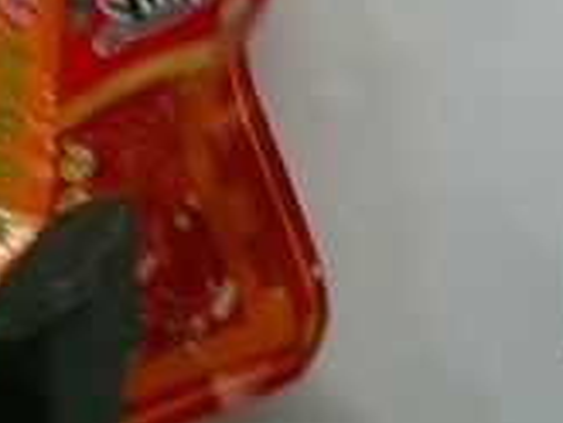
deeper of pixel 73,271 and pixel 397,346	Pixel 397,346.
farther from camera (pixel 284,417 vs pixel 336,49)	Pixel 336,49.
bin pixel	Not in view.
bag pixel	90,104
